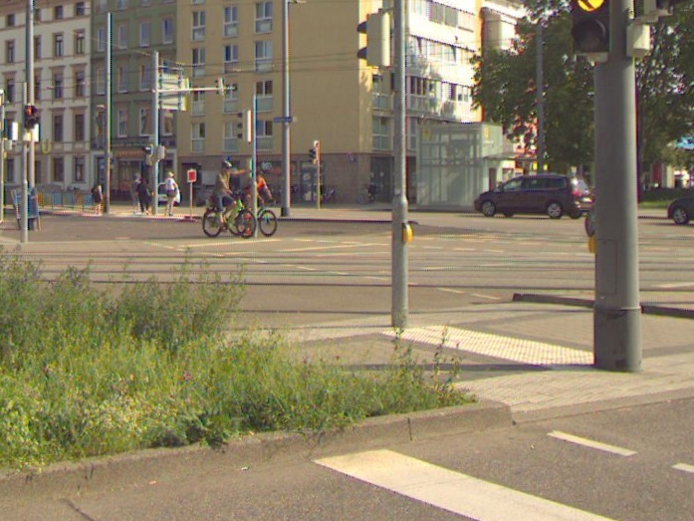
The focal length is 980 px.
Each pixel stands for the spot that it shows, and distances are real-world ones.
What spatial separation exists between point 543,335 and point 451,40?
6855cm

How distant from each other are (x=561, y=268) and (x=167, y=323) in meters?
10.0

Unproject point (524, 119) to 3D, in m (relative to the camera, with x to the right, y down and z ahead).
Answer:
(11.49, -9.17, 69.13)

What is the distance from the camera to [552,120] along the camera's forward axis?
64628mm

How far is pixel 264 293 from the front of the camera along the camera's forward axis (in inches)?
480

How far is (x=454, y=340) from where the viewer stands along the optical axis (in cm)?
913

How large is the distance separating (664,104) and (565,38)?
64.3 meters

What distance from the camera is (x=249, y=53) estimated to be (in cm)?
6970

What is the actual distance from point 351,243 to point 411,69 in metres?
51.1

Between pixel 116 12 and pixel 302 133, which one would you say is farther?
pixel 116 12

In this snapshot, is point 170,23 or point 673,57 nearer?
point 673,57

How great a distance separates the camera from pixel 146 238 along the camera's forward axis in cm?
2120

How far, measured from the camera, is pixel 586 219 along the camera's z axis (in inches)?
322

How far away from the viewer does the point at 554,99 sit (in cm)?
6347

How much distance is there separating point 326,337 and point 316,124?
58935mm

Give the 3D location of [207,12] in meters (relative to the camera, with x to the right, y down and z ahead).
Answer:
(-10.16, -17.59, 71.04)

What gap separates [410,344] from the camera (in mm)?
8670

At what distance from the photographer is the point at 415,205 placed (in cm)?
4326

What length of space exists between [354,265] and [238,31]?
2230 inches

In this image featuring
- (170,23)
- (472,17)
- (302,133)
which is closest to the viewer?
(302,133)

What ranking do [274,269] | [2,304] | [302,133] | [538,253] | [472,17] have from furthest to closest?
1. [472,17]
2. [302,133]
3. [538,253]
4. [274,269]
5. [2,304]

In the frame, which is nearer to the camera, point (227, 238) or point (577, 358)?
point (577, 358)

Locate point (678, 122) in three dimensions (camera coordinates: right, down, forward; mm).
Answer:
(22838, -9643, 75518)
